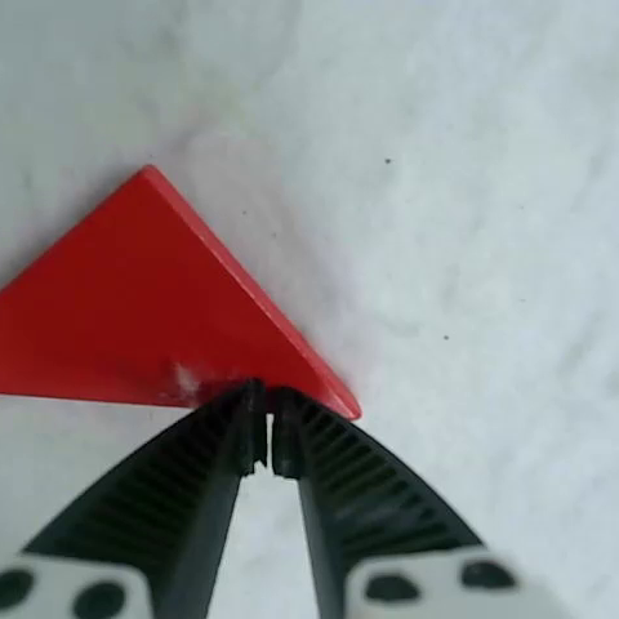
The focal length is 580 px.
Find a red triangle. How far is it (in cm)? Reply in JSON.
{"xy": [128, 311], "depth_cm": 11.5}
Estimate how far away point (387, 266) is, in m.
0.122
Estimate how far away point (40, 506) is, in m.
0.138
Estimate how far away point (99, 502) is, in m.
0.089
